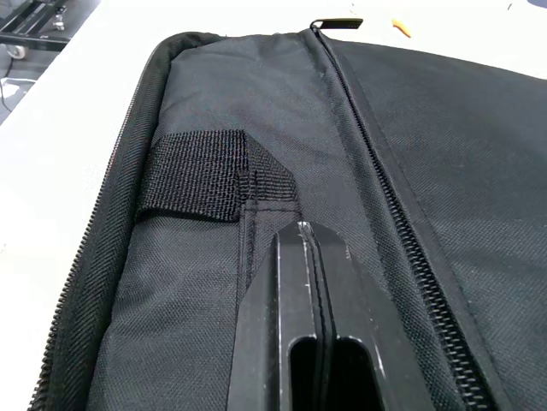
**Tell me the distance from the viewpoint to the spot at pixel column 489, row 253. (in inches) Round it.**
4 in or so.

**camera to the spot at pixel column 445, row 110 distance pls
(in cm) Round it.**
Around 14 cm.

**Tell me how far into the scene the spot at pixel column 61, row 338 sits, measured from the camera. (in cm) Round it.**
Its depth is about 8 cm.

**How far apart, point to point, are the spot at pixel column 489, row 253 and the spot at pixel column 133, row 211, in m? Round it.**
Looks like 0.11 m.

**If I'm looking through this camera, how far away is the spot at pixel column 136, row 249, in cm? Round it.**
The camera is 10 cm from the spot at pixel column 136, row 249.

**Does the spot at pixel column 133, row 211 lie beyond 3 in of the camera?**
yes

